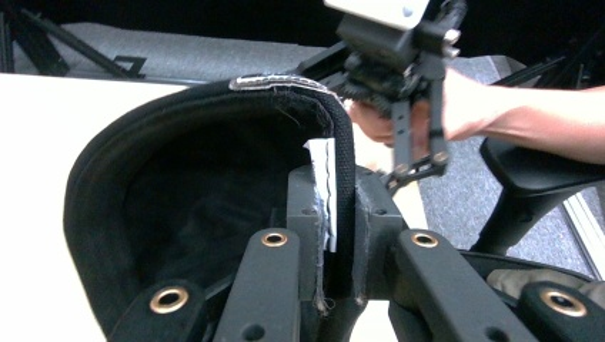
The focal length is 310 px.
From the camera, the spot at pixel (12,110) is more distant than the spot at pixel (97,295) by 24cm.
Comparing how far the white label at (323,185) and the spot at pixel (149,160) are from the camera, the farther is the spot at pixel (149,160).
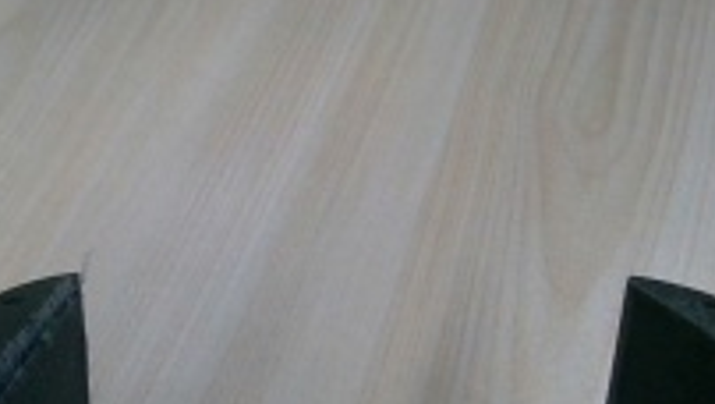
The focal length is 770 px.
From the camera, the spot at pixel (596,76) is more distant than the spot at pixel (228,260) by 4cm.
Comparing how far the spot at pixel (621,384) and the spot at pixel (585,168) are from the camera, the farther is the spot at pixel (585,168).
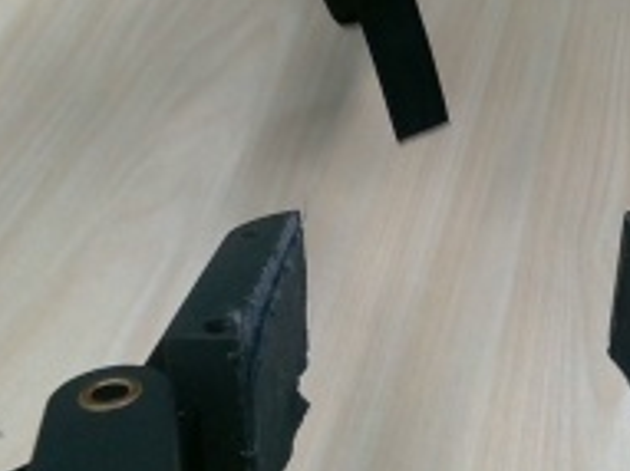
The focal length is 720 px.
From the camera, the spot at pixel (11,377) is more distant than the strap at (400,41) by 5cm.
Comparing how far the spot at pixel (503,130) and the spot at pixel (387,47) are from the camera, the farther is the spot at pixel (503,130).
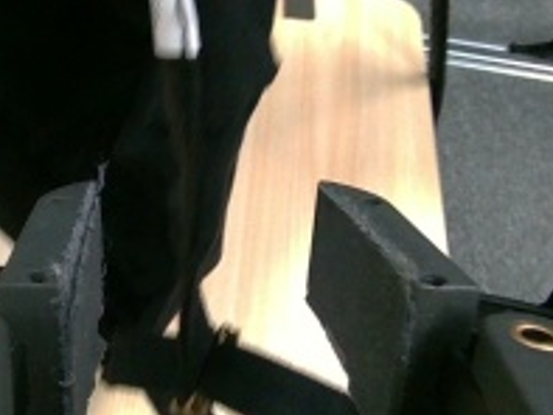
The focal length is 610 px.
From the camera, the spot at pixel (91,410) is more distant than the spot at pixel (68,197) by 17cm.
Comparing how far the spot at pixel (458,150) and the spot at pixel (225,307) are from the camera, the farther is the spot at pixel (458,150).
